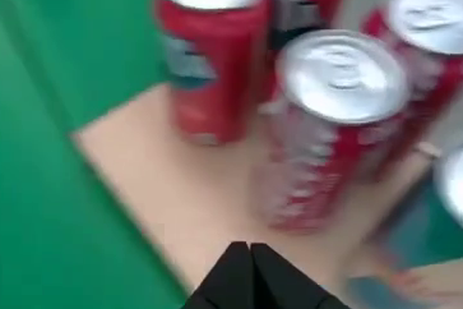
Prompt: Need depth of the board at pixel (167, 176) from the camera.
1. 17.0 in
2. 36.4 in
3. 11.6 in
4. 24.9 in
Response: 3

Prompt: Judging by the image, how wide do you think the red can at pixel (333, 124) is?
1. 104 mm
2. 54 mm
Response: 2

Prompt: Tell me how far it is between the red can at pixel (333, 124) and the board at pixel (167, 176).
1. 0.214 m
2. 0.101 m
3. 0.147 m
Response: 3

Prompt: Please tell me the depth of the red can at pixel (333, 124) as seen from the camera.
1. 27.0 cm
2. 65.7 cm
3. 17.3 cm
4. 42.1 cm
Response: 3

